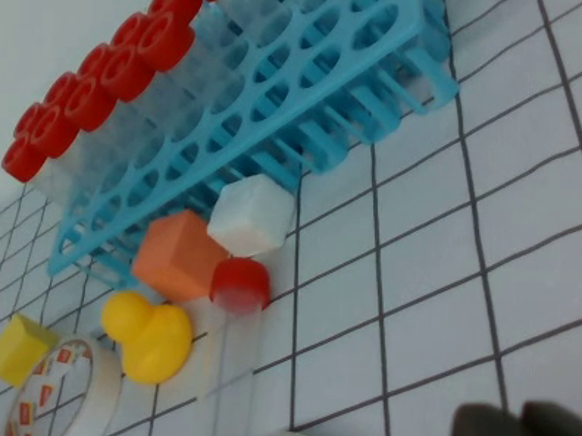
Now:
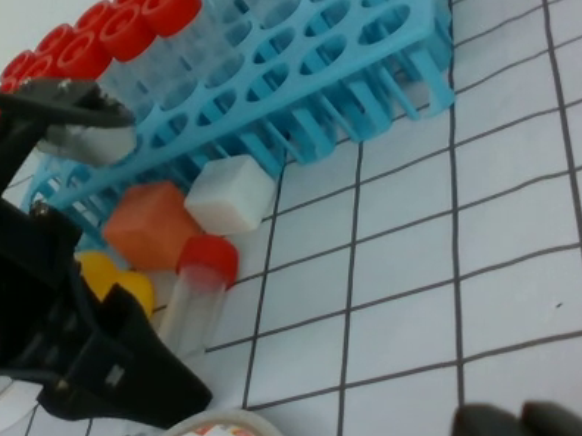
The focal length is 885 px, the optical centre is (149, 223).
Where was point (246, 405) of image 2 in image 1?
[293, 426]
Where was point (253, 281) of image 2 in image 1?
[286, 298]
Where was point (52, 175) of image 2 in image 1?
[77, 220]
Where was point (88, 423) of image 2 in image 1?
out of view
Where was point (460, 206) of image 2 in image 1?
[478, 196]
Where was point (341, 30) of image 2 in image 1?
[334, 38]
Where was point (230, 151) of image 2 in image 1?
[244, 173]
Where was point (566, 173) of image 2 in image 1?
[578, 149]
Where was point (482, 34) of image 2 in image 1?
[477, 19]
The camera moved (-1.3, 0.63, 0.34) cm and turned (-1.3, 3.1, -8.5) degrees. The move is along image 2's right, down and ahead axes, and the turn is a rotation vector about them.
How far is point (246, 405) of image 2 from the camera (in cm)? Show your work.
In image 1: (293, 426)
Lens distortion: small
Without the rotation = (293, 426) rotated by (1.3, -3.1, 8.5) degrees = (214, 419)
Parallax in x = 214 - 246 = -32 px
Pixels from centre = 214 - 149 = 65 px
Depth = (focal length × move right - pixels from centre × move ahead) / parallax = (885 × (-1.3) - 65 × 0.34) / (-32) = (-1150.5 - 22.1) / (-32) = -1172.6 / (-32) = 36.6 cm
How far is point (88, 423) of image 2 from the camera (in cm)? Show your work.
In image 1: out of view, so can't triangulate
Estimated depth ≈ 42.4 cm
